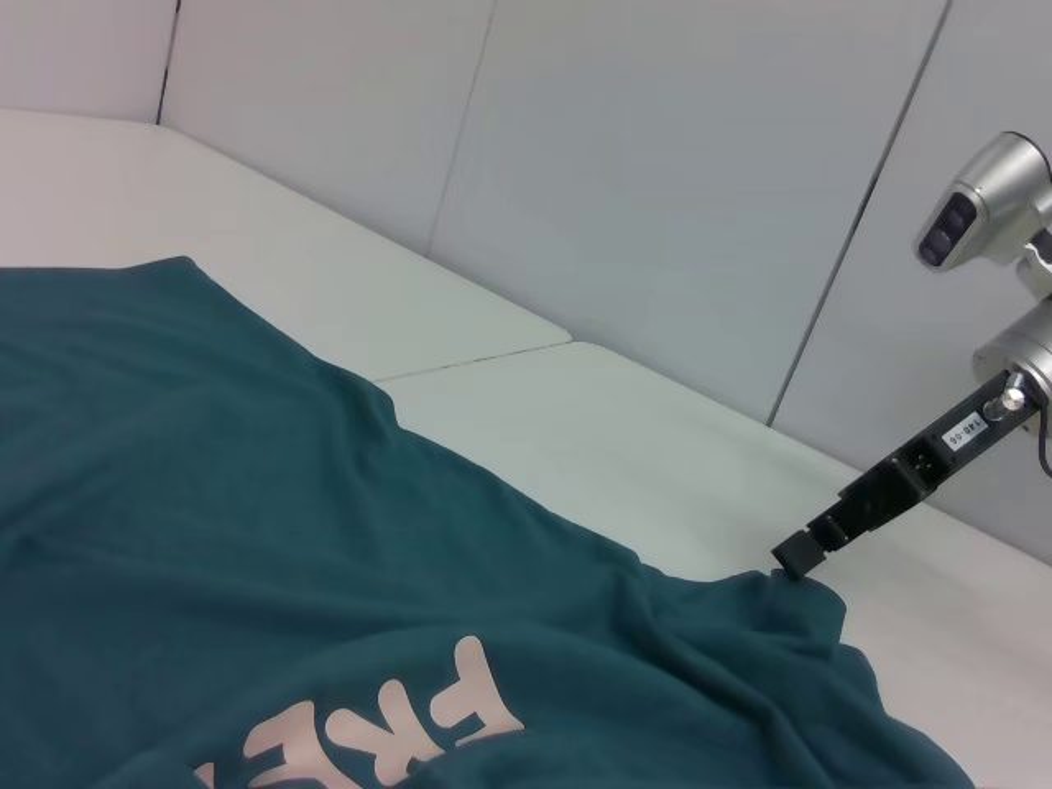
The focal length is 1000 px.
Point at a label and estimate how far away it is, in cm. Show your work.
Position in the image: (970, 426)
Endpoints: (948, 444), (981, 419)
Apparent size = √((981 − 948)² + (444 − 419)²) = 41 px
Real size ≈ 2.1 cm
Distance from the camera = focal length × real size ÷ apparent size = 1000 × 2.1 ÷ 41 = 51.2 cm
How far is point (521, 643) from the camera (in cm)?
41.2
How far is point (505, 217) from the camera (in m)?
0.96
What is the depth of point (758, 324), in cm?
84.6
